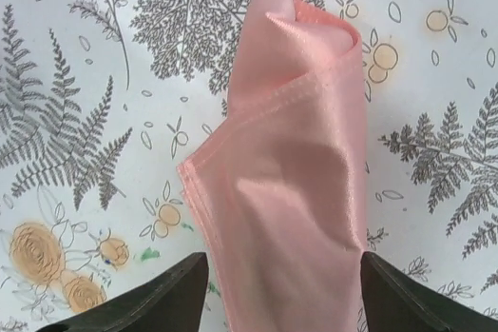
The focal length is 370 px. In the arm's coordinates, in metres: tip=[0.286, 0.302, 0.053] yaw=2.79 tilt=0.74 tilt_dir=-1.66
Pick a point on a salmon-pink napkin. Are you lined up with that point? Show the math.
Salmon-pink napkin: pixel (274, 185)
Where the gripper would land if it went straight down: (288, 255)
Gap right in the picture ≈ -0.006 m
Gap up in the picture ≈ 0.029 m
Picture right, in the arm's axes = (cos(yaw), sin(yaw)) = (cos(2.79), sin(2.79)) = (-0.939, 0.344)
Picture up, in the arm's axes = (-sin(yaw), cos(yaw)) = (-0.344, -0.939)
Move = gap right · picture right + gap up · picture up = -0.006 · (-0.939, 0.344) + 0.029 · (-0.344, -0.939) = (-0.004, -0.029) m
Goal = tip + move = (0.286, 0.302) + (-0.004, -0.029) = (0.282, 0.273) m
Distance to move = √((-0.004)² + (-0.029)²) = 0.029 m
Lined up (within 0.02 m)? 0.029 ≥ 0.02, so no
